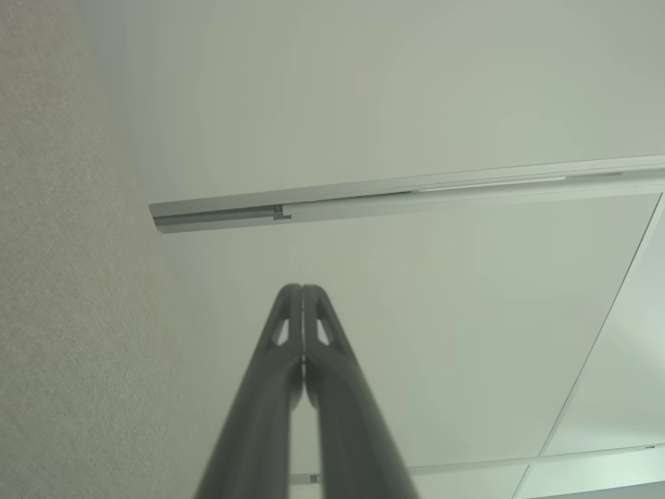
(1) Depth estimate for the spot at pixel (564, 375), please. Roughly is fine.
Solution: about 112 centimetres
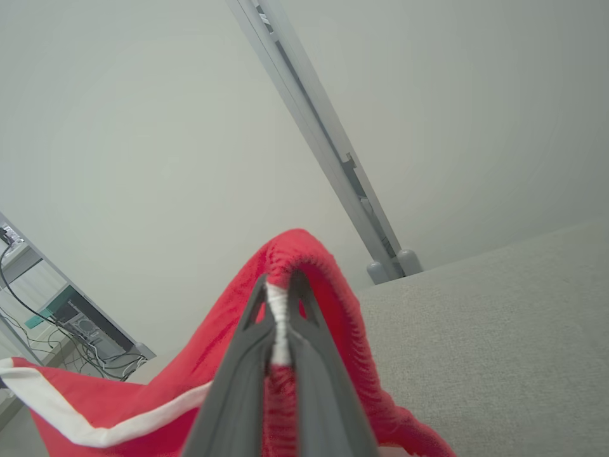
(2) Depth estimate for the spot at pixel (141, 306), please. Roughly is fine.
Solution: about 104 centimetres
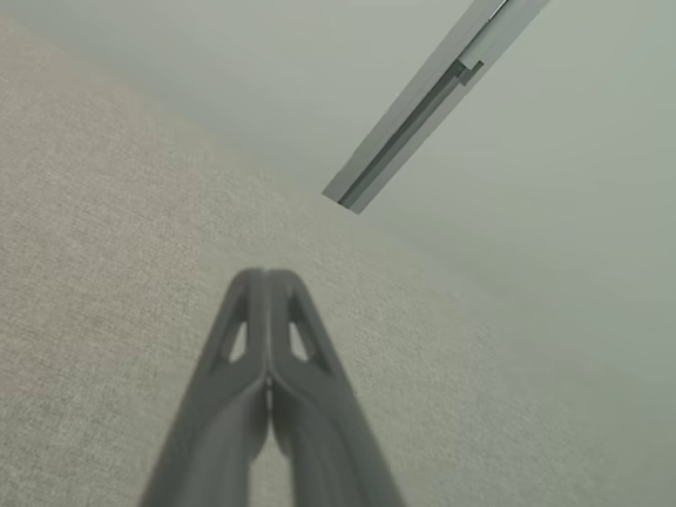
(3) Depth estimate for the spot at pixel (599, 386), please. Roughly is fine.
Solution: about 53 centimetres
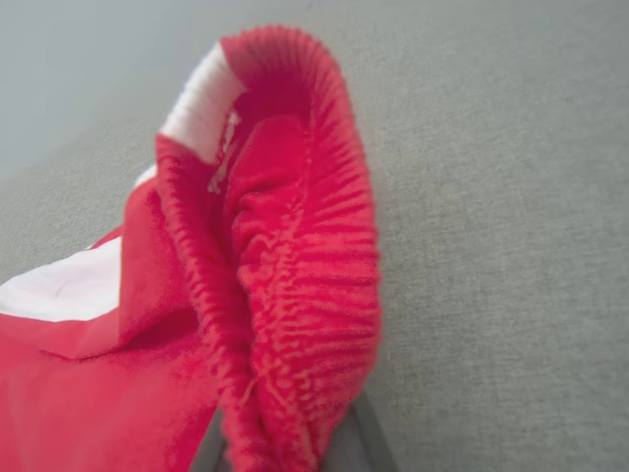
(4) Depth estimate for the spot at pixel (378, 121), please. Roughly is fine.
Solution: about 17 centimetres
